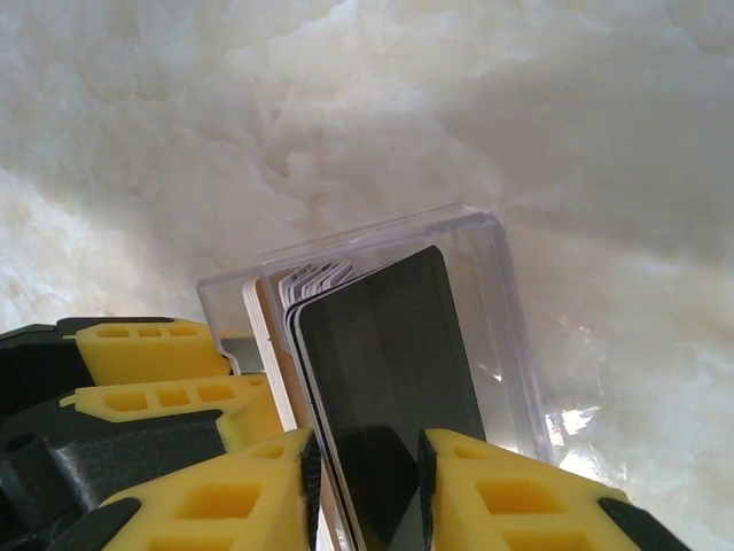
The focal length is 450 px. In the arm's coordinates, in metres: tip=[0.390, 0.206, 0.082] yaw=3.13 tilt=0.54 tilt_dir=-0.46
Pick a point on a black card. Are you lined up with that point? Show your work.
Black card: at (390, 355)
Spot straight below the gripper: (370, 451)
Offset right in the image ≈ -0.002 m
Offset up in the image ≈ 0.016 m
Image right, in the arm's axes = (cos(yaw), sin(yaw)) = (cos(3.13), sin(3.13)) = (-1.000, 0.012)
Image up, in the arm's axes = (-sin(yaw), cos(yaw)) = (-0.012, -1.000)
Move = offset right · image right + offset up · image up = -0.002 · (-1.000, 0.012) + 0.016 · (-0.012, -1.000) = (0.002, -0.016) m
Target = tip + move = (0.390, 0.206) + (0.002, -0.016) = (0.392, 0.190) m
Length of the move = √(0.002² + (-0.016)²) = 0.016 m
Lined up (within 0.02 m)? 0.016 < 0.02, so yes
